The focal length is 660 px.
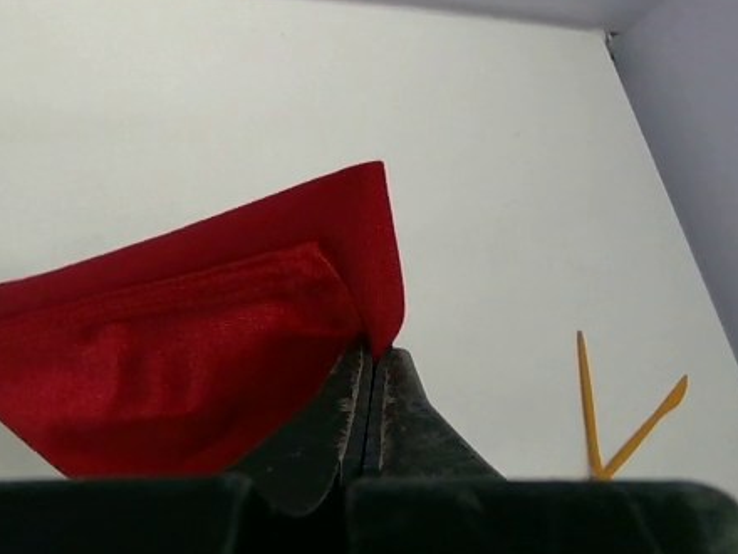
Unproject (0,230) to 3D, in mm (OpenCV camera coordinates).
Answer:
(-211, -26, 386)

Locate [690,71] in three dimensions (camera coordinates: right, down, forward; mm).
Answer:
(383, -245, 761)

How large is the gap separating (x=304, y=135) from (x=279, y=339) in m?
0.37

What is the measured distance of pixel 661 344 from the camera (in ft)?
2.16

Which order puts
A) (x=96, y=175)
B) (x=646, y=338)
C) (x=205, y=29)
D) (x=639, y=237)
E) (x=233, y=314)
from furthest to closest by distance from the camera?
1. (x=639, y=237)
2. (x=646, y=338)
3. (x=205, y=29)
4. (x=96, y=175)
5. (x=233, y=314)

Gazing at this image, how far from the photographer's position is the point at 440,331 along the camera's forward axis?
1.712 feet

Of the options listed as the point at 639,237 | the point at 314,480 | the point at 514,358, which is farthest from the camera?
the point at 639,237

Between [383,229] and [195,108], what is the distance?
359 millimetres

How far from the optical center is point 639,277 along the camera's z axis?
2.224ft

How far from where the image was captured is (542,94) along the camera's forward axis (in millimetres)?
697

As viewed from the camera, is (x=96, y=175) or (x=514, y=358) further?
(x=514, y=358)

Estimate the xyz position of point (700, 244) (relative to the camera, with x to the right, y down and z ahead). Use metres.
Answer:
(0.401, -0.040, 0.772)

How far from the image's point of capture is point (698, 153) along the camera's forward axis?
765 mm

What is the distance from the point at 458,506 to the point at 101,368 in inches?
6.69

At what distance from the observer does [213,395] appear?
0.595 ft

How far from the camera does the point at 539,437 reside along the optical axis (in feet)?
1.76

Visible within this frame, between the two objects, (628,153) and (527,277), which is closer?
(527,277)

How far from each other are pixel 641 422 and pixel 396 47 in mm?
419

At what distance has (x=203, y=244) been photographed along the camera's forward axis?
17.2 cm

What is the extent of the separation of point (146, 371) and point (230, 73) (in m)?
0.37

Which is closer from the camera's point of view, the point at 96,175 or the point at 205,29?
the point at 96,175

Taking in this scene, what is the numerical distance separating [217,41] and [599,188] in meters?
0.42

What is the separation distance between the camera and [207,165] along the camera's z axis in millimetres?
468
